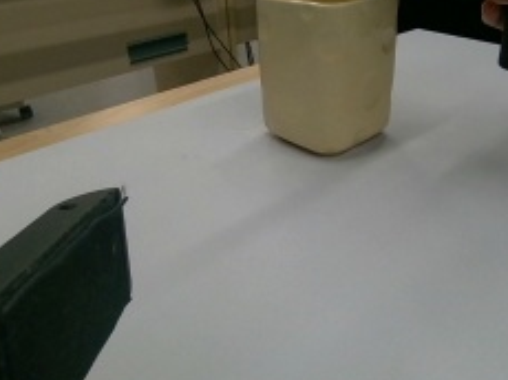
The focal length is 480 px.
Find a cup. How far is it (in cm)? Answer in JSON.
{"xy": [327, 27], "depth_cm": 30.2}
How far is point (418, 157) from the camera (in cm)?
35.2
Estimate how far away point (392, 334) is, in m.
0.212
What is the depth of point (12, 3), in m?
1.213
